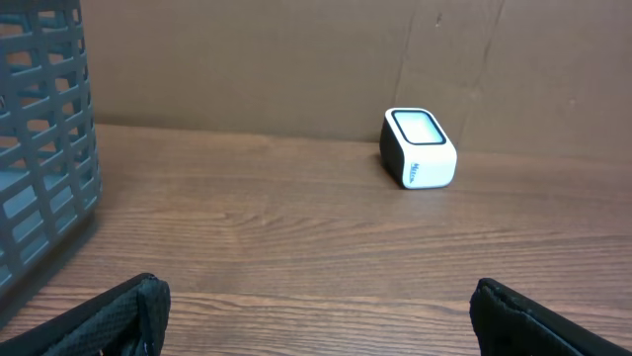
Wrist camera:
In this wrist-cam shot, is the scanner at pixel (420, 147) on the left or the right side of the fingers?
right
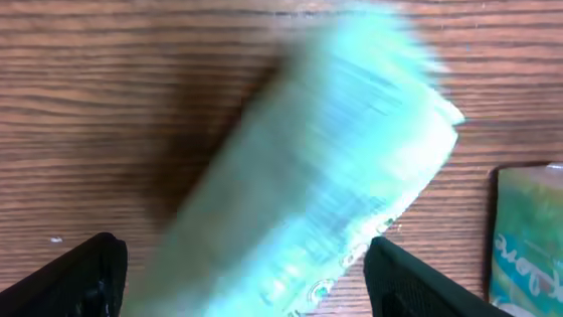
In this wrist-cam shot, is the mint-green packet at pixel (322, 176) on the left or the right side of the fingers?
right
